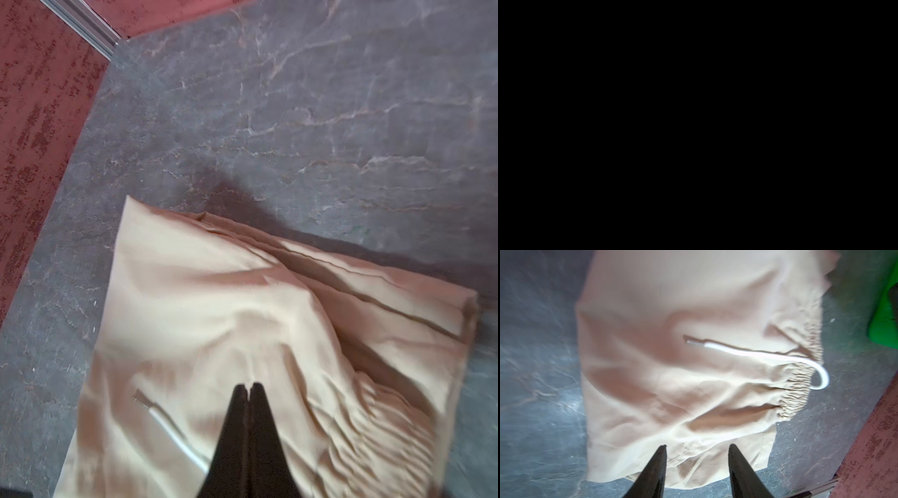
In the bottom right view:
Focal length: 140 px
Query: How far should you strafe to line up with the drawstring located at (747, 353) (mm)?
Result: Right: 53mm
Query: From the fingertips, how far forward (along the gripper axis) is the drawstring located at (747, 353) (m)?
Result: 0.075m
